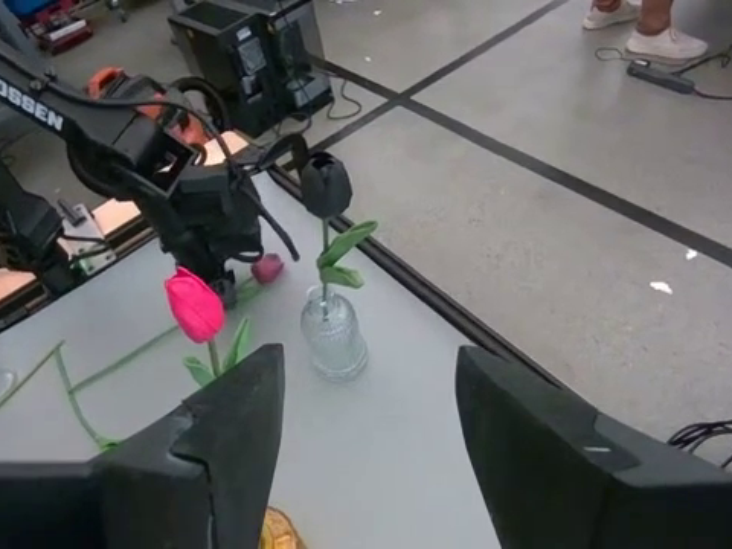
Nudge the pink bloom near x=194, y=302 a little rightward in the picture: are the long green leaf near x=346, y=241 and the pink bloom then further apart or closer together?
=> closer together
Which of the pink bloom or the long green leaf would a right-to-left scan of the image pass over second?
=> the pink bloom
